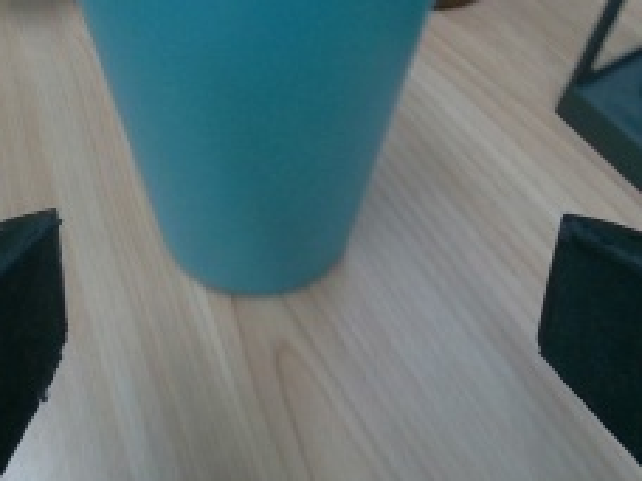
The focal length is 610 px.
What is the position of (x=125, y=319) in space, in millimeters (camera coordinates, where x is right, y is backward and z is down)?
(-55, -167, 22)

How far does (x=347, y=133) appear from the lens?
0.421 feet

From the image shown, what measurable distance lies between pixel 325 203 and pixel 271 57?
52 mm

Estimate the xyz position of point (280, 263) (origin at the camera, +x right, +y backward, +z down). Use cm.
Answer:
(-1.1, -16.2, 0.6)

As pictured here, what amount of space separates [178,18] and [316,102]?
31 millimetres

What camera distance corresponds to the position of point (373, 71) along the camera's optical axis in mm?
116

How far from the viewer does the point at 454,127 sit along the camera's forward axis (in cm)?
22.7

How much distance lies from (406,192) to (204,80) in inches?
4.36

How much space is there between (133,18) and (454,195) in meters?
0.132

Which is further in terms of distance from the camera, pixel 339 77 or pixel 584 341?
pixel 339 77

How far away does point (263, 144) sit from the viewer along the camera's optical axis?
0.121 m

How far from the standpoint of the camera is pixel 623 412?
3.27 inches

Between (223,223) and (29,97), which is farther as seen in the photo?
(29,97)

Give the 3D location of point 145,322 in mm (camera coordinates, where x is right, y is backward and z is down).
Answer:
(-49, -167, 23)

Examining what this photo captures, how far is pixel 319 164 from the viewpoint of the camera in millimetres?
132

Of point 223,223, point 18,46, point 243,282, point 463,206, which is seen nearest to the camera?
point 223,223

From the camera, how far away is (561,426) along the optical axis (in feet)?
0.527

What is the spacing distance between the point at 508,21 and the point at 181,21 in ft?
0.693

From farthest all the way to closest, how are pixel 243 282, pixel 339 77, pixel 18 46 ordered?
pixel 18 46
pixel 243 282
pixel 339 77

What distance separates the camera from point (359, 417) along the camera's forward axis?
0.156m

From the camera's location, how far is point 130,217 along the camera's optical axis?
0.619ft

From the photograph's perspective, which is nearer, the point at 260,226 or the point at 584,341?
the point at 584,341

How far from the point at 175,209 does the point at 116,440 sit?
0.059m
